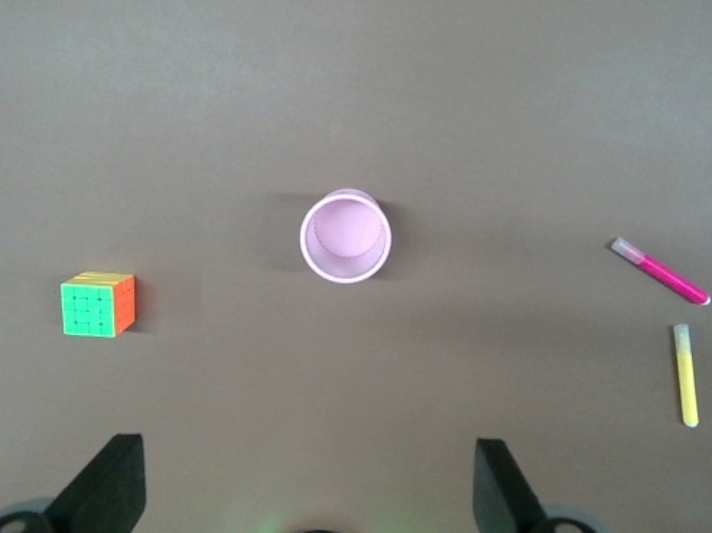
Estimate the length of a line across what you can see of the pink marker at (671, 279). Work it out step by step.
True size ≈ 13.4 cm
Opposite edges: (614, 242), (708, 303)
Size in the image = √((708 - 614)² + (303 - 242)²) = 112 px
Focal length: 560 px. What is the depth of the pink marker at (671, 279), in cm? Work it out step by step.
Depth = focal length · true size / size in the image = 560 · 13.4 / 112 = 67.0 cm
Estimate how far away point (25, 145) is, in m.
0.647
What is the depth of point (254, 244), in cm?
66.2
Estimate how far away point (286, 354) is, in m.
0.690
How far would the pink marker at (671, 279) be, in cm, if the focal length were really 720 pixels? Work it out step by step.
Depth = focal length · true size / size in the image = 720 · 13.4 / 112 = 86.1 cm
